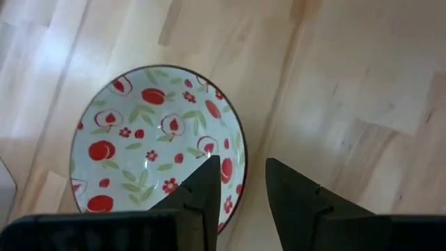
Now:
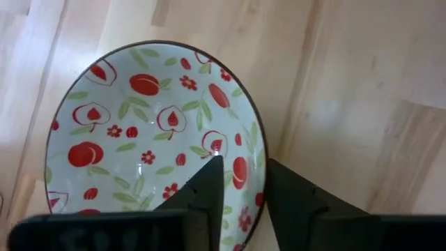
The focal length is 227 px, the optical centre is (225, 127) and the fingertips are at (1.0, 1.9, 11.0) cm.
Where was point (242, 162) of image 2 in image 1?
[228, 162]
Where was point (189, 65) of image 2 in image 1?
[191, 84]
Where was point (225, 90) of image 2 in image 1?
[218, 106]
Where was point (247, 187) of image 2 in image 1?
[231, 181]
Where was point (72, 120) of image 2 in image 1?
[93, 123]
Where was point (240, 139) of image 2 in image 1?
[227, 144]
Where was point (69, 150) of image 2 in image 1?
[89, 147]
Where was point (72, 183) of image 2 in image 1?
[90, 173]
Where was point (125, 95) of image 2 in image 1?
[136, 104]
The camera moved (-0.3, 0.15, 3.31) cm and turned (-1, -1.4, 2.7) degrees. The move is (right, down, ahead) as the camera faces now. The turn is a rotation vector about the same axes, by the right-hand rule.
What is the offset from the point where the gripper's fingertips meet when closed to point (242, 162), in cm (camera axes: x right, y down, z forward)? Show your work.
Same point in image 1: (228, 162)
Lens distortion: small
With the camera's turn undone = (228, 162) rotated by (1, 1.4, -2.7) degrees = (235, 158)
Parallax in x = 235 - 242 = -7 px, too small to triangulate
Estimated depth ≈ 11.7 cm
Right of the camera = (x - centre x) * depth / focal length = (242 - 225) * 11.7 / 227 = 0.9 cm
Down from the camera = (y - centre y) * depth / focal length = (162 - 127) * 11.7 / 227 = 1.8 cm
Offset = (right, down, depth) - fingertips = (0.9, 1.8, 11.7) - (1.0, 1.9, 11.0) = (-0.1, -0.1, 0.7) cm
Between the fingers? maybe
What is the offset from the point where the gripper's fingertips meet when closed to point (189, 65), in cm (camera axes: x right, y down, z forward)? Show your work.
Same point in image 1: (191, 84)
Lens distortion: small
With the camera's turn undone = (191, 84) rotated by (1, 1.4, -2.7) degrees = (194, 82)
Parallax in y = 82 - 65 = 17 px
Pixels from centre = 82 - 127 = -45 px
Depth = (focal length * move down - pixels from centre * move ahead) / parallax = (227 * 0.15 - (-45) * 3.31) / 17 = (34.05 - (-148.95)) / 17 = 183 / 17 = 10.8 cm
Right of the camera = (x - centre x) * depth / focal length = (189 - 225) * 10.8 / 227 = -1.7 cm
Down from the camera = (y - centre y) * depth / focal length = (65 - 127) * 10.8 / 227 = -2.9 cm
Offset = (right, down, depth) - fingertips = (-1.7, -2.9, 10.8) - (1.0, 1.9, 11.0) = (-2.7, -4.8, -0.2) cm
Between the fingers? no
